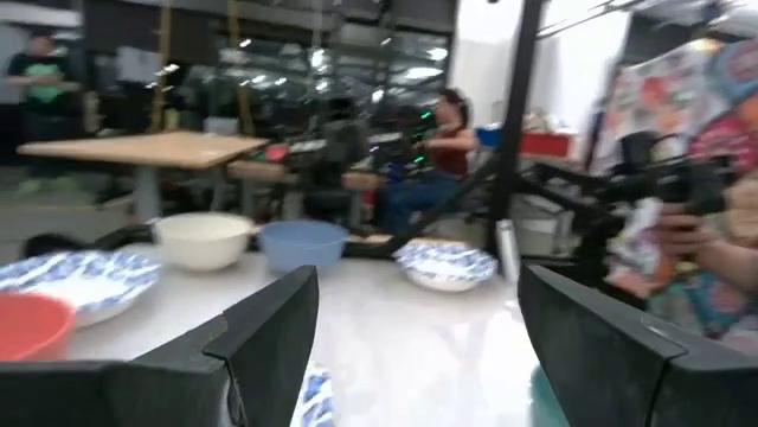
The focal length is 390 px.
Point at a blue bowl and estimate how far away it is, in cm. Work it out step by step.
Location: (314, 248)
Endpoints: (261, 247), (344, 245)
Apparent size = √((344 - 261)² + (247 - 245)²) = 83 px
True size ≈ 14.1 cm
Distance = focal length × true size / apparent size = 390 × 14.1 / 83 = 66.3 cm
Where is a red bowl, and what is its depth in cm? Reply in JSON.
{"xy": [38, 318], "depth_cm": 36.3}
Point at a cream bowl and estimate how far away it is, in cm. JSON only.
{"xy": [204, 248], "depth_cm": 63.1}
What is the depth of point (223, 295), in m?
0.572
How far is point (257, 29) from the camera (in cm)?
339.8
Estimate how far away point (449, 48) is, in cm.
374.6
